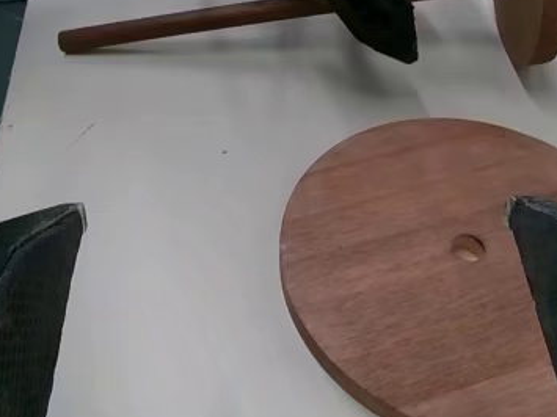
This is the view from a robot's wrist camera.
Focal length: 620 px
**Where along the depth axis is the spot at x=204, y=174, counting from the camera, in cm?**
Close to 26.8 cm.

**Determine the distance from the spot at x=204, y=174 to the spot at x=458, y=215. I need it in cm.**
Roughly 10.5 cm.

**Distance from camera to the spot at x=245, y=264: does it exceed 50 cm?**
no

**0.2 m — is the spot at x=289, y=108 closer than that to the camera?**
no

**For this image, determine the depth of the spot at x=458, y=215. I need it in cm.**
24.4 cm from the camera.

